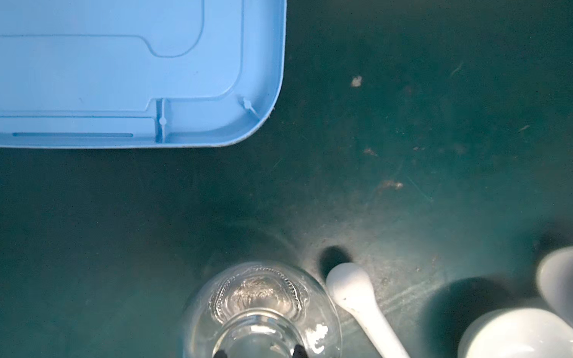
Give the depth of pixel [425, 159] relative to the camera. 164 millimeters
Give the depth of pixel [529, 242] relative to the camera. 171 millimeters
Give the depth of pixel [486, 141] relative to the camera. 167 millimeters
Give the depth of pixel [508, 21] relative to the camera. 167 millimeters
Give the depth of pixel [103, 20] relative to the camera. 137 millimeters
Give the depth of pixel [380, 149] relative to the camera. 161 millimeters
